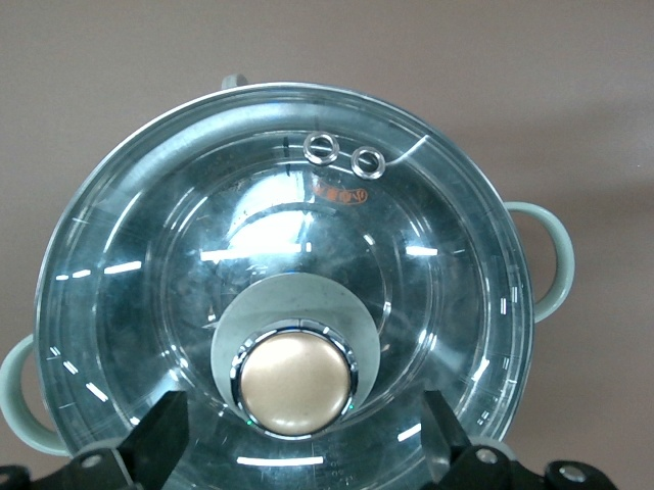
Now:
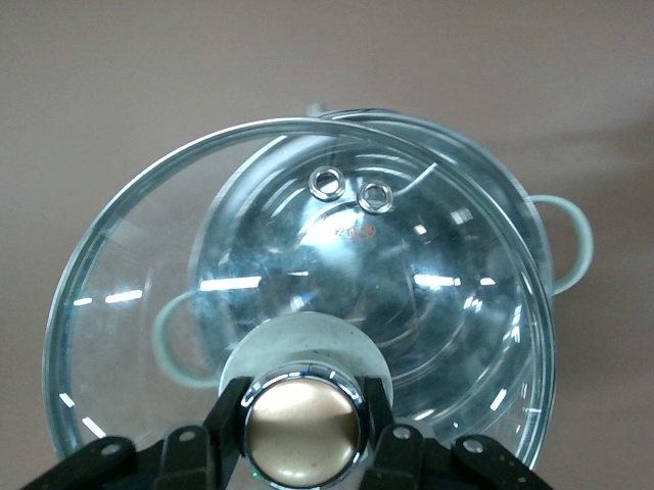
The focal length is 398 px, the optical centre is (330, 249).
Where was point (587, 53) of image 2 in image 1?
[558, 39]
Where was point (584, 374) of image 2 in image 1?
[549, 401]
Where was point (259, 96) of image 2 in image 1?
[172, 71]
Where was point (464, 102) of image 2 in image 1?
[421, 89]
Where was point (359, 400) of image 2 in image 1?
moved
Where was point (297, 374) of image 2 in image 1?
moved
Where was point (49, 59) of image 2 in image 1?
out of view
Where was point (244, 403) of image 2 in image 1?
moved
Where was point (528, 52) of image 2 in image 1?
[495, 34]
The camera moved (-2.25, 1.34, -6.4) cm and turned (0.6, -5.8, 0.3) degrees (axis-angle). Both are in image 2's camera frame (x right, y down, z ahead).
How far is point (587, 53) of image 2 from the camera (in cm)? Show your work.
Match in image 1: (558, 39)
Lens distortion: small
Corrected for the turn = (558, 39) rotated by (-0.6, 5.8, -0.3) degrees = (612, 29)
Shift in x = 612 − 587 = 25 px
Pixels from centre = 612 − 330 = 282 px
Depth = (focal length × move right − pixels from centre × move ahead) / shift = (398 × (-2.25) − 282 × (-6.4)) / 25 = (-895.5 − (-1804.8)) / 25 = 909.3 / 25 = 36.4 cm
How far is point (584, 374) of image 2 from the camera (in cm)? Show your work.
Match in image 1: (549, 401)
Lens distortion: small
Corrected for the turn = (549, 401) rotated by (-0.6, 5.8, -0.3) degrees = (607, 415)
Shift in y = 415 − 374 = 41 px
Pixels from centre = 415 − 249 = 166 px
Depth = (focal length × move down − pixels from centre × move ahead) / shift = (398 × 1.34 − 166 × (-6.4)) / 41 = (533.32 − (-1062.4)) / 41 = 1595.72 / 41 = 38.9 cm
